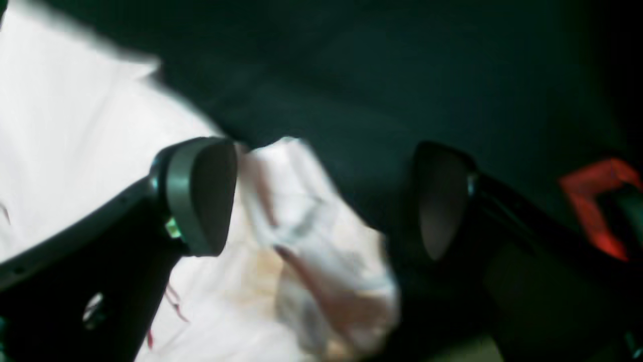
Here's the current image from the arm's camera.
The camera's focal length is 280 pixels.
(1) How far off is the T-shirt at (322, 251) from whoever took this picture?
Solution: Close to 17.2cm.
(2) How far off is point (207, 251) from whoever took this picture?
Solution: Close to 7.7cm.
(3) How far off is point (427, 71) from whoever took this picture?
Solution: Close to 15.3cm.
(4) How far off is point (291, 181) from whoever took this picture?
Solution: Close to 17.4cm.
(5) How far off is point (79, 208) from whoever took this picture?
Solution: Close to 21.4cm.
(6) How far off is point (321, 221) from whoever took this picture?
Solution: Close to 17.1cm.
